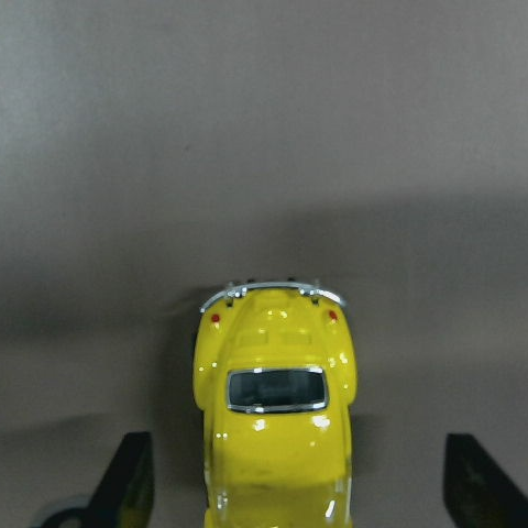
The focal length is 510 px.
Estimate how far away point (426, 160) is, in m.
0.150
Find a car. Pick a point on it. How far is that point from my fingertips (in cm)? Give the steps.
Where the fingertips would meet: at (294, 449), depth ≈ 16.0 cm
Car: at (275, 369), depth ≈ 13.1 cm
Ahead = object depth − fingertip depth = 13.1 − 16.0 = -2.9 cm
Right of the fingertips ≈ -0.7 cm
Down from the fingertips ≈ -3.1 cm
Straight-line distance = √(ahead² + right² + down²) = √((-2.9)² + (-0.7)² + (-3.1)²) = 4.3 cm
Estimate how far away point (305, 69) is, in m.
0.144
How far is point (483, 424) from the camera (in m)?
0.171
